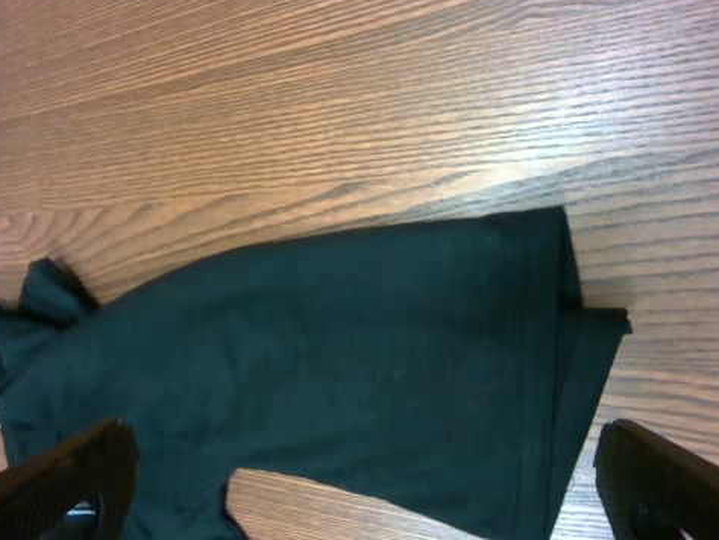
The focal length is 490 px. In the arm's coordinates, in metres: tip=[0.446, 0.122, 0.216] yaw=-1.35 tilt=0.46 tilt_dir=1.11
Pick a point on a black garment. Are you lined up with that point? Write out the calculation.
Black garment: pixel (375, 360)
Going straight down, the gripper lands at: (499, 274)
Offset right in the picture: about -0.081 m
Offset up in the picture: about -0.064 m
Picture right, in the arm's axes = (cos(yaw), sin(yaw)) = (cos(-1.35), sin(-1.35)) = (0.219, -0.976)
Picture up, in the arm's axes = (-sin(yaw), cos(yaw)) = (0.976, 0.219)
Move = offset right * picture right + offset up * picture up = -0.081 * (0.219, -0.976) + (-0.064) * (0.976, 0.219) = (-0.080, 0.065) m
Target = tip + move = (0.446, 0.122) + (-0.080, 0.065) = (0.366, 0.187) m
Distance to move = sqrt((-0.080)^2 + 0.065^2) = 0.103 m
Lined up (within 0.02 m)? 0.103 >= 0.02, so no
